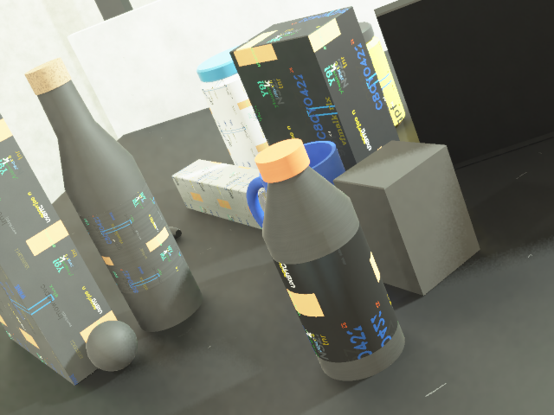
Along the camera's viewing axis, the bottle seen at 116,207 is 59.2 cm out.
The depth gap between the ball seen at 112,345 and the farther pixel 396,118 is 25.4 cm.
Relative to the camera, the box seen at 317,85 sits at a depth of 65.3 cm.
Pixel 397,271 lies at roughly 54.1 cm from the camera.
As far as I can tell, pixel 80,83 is 348.2 cm from the camera.
Looking through the camera, pixel 395,3 is about 52.4 cm away.
